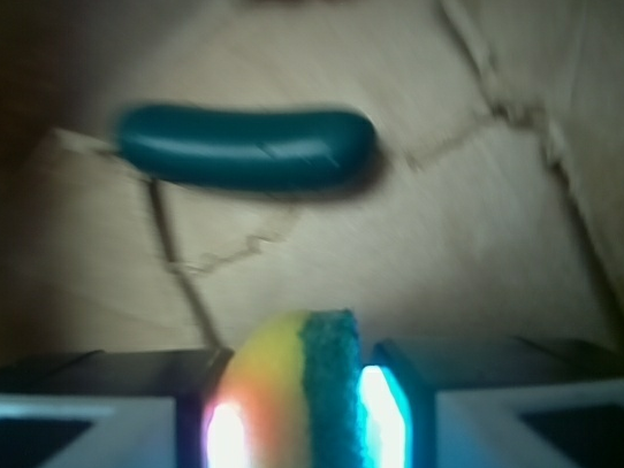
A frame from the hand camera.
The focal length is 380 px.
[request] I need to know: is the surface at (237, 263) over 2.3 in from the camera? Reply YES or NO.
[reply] YES
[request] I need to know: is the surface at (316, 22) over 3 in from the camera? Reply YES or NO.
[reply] YES
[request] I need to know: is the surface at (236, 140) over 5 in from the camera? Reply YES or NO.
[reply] NO
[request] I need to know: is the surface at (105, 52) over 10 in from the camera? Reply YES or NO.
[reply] NO
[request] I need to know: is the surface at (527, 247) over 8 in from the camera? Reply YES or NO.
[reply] NO
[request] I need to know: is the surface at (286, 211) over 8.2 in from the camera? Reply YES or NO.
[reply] NO
